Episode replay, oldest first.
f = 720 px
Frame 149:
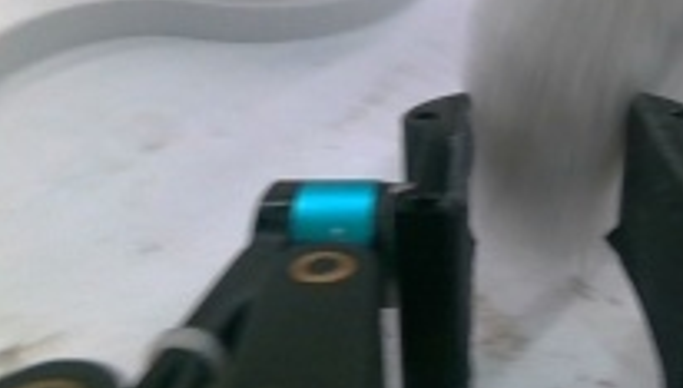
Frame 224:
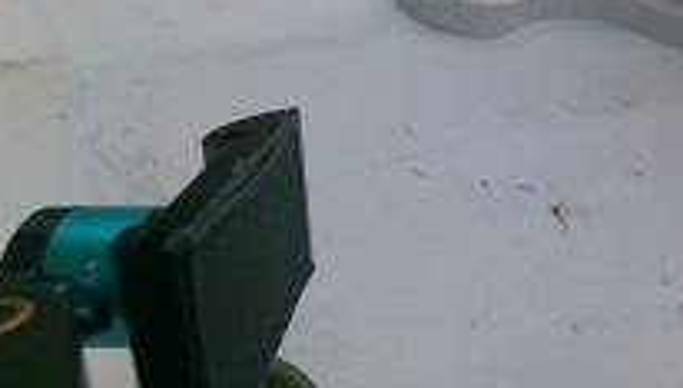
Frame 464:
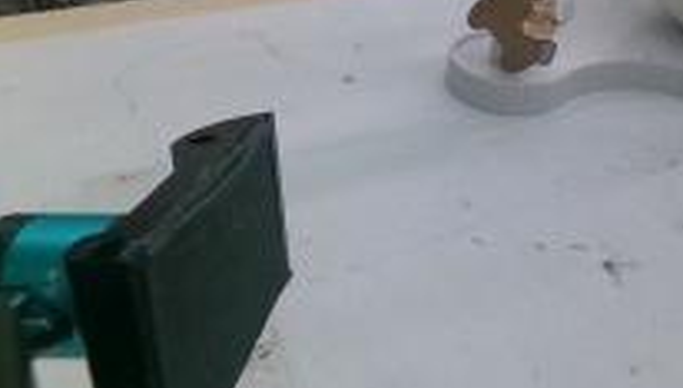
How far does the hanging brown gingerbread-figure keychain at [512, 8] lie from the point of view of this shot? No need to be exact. 31 centimetres
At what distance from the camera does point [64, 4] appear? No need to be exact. 191 centimetres
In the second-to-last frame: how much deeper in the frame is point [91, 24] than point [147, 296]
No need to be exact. 19 centimetres
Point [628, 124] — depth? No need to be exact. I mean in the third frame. 31 centimetres
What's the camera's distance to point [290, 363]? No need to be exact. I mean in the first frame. 6 centimetres
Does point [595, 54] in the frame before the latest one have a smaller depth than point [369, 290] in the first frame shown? no
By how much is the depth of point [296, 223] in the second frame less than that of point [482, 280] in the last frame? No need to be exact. 13 centimetres
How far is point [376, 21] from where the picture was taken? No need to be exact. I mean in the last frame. 39 centimetres
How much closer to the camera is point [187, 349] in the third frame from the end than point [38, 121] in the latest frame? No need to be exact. 24 centimetres
